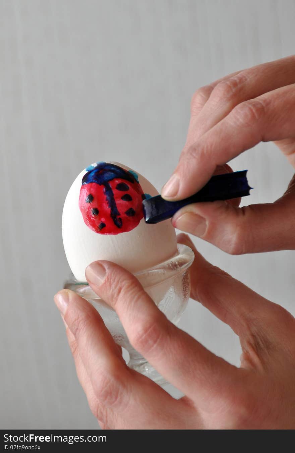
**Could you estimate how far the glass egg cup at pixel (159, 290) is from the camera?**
25.9 cm.

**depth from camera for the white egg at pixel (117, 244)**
24.9 cm.

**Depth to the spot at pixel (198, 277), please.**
29.2 cm.

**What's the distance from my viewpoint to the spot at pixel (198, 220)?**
24.7 cm.

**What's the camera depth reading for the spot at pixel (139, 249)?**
25.0 cm.

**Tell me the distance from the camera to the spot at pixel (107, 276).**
23.5 cm.

